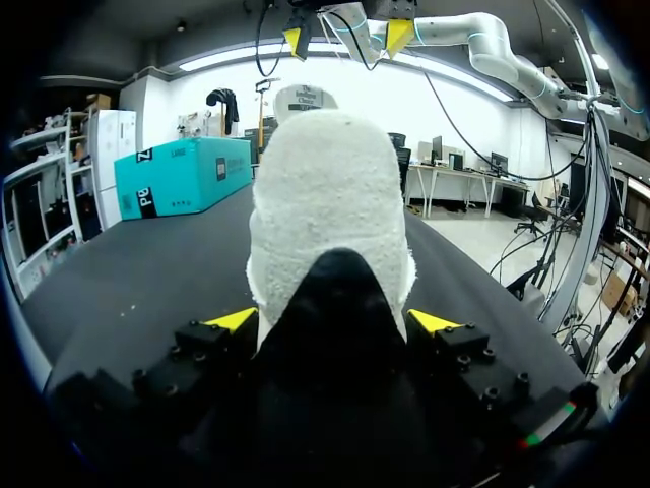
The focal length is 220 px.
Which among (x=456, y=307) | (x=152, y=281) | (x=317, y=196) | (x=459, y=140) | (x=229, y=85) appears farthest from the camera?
(x=459, y=140)

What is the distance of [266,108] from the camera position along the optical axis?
254.0 cm

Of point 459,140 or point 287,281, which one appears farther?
point 459,140

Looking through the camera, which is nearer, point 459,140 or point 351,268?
point 351,268

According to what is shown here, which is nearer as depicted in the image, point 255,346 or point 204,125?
point 255,346

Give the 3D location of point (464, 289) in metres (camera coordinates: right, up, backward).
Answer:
(0.120, -0.044, -0.160)

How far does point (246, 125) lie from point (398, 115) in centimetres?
236.1

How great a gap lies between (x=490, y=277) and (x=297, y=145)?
223 millimetres

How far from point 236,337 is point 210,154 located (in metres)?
0.453

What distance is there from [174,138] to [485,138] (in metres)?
5.630

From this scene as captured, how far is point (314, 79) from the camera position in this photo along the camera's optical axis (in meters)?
2.563

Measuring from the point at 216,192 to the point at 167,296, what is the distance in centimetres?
36.4

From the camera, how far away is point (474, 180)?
10.491 feet

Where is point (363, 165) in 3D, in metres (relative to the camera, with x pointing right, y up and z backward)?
(0.009, 0.021, -0.057)

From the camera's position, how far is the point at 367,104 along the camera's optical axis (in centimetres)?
274.6

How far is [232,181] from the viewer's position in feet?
1.771

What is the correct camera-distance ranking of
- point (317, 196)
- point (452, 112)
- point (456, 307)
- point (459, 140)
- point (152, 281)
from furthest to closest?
1. point (459, 140)
2. point (452, 112)
3. point (152, 281)
4. point (456, 307)
5. point (317, 196)

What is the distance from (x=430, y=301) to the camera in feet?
0.490

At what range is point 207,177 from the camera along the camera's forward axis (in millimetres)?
393

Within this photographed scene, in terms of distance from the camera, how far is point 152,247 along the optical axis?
9.07 inches

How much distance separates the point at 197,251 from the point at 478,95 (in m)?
4.585

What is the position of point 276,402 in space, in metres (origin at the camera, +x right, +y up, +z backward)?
(-0.025, -0.076, -0.076)

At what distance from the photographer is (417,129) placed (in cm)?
292.5
